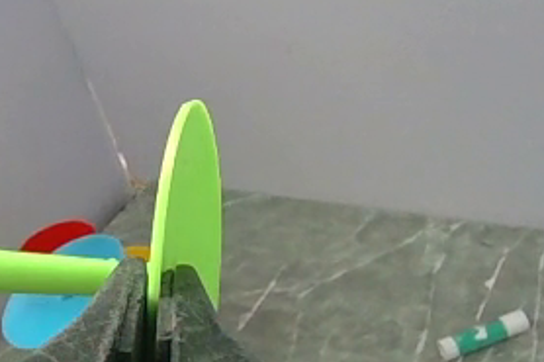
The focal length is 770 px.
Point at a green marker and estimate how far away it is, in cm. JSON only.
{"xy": [511, 323], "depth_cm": 69.9}
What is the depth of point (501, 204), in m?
0.816
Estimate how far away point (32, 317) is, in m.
0.397
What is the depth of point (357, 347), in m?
0.751
